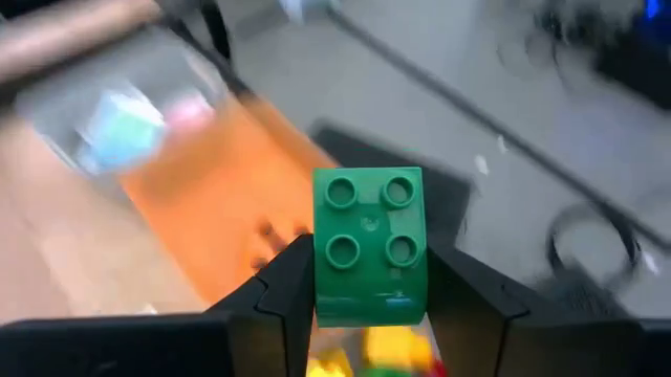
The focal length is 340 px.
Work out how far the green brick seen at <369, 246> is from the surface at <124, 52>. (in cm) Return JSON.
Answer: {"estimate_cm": 61.6}
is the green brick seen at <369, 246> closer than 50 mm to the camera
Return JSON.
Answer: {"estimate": false}
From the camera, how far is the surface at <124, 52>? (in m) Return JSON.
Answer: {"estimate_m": 0.541}
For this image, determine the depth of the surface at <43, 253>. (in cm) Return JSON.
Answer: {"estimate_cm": 38.0}
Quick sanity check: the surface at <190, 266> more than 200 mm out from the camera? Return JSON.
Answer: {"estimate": true}
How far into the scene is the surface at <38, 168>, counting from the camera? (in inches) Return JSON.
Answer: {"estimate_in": 17.2}
